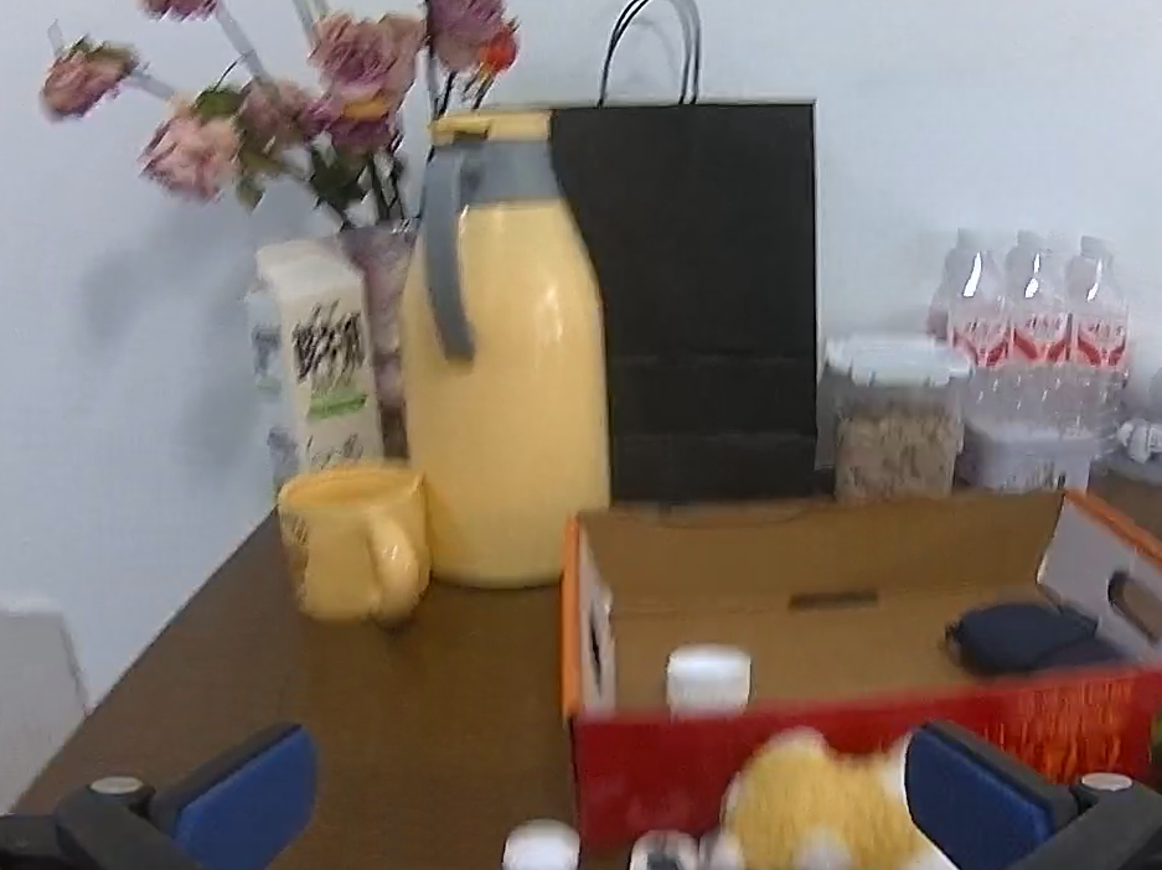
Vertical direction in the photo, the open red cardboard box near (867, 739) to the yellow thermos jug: up.
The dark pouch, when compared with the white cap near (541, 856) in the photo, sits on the right.
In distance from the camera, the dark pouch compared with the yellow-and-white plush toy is farther.
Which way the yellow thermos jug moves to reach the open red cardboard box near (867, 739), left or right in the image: right.
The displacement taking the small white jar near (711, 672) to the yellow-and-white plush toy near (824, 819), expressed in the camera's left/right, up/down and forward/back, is 1.0 inches right, 1.1 inches down and 5.6 inches back.
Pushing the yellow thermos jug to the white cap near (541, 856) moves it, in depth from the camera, closer
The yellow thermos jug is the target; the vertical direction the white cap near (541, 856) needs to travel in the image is up.
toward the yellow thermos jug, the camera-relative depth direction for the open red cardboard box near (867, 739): farther
